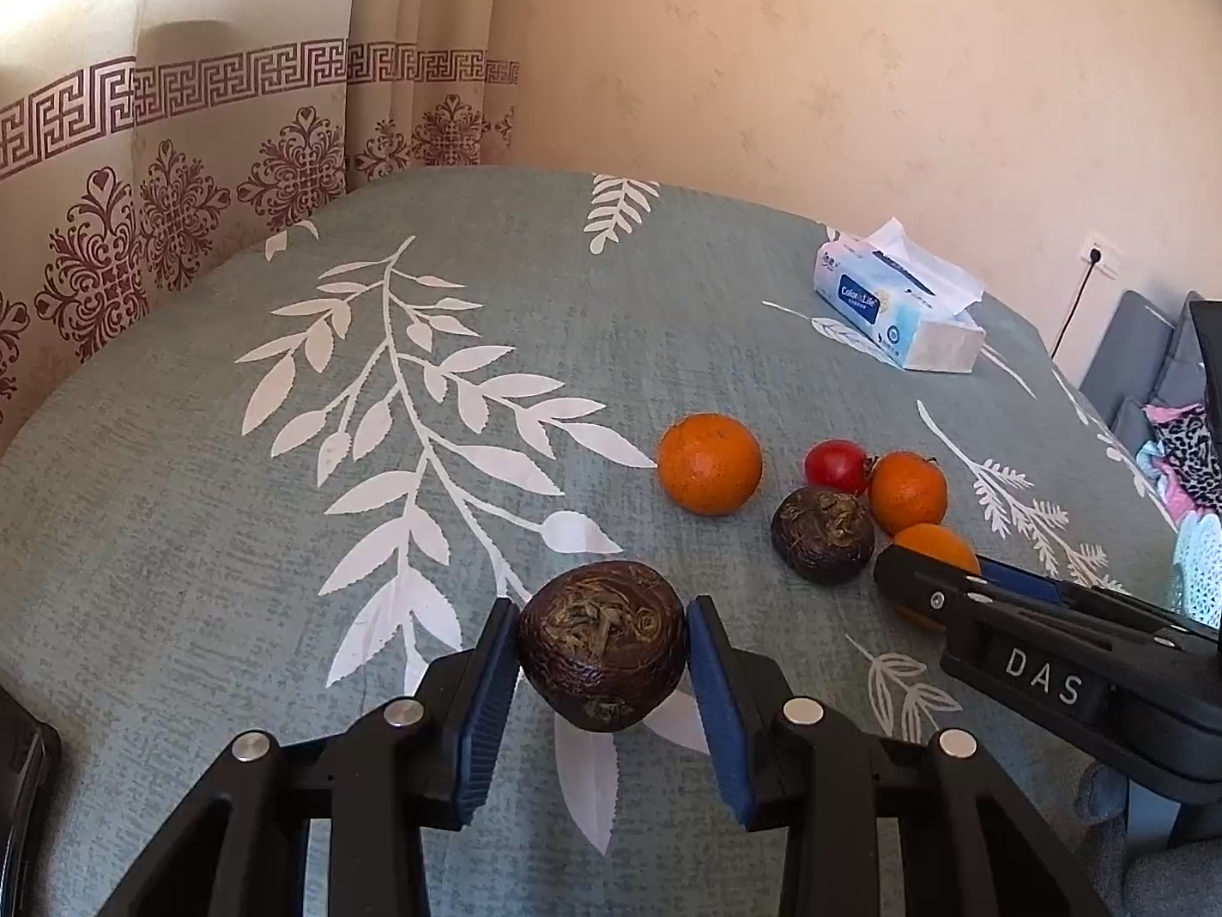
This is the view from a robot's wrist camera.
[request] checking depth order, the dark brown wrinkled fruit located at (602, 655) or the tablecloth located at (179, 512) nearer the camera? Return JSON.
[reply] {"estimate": "dark brown wrinkled fruit"}
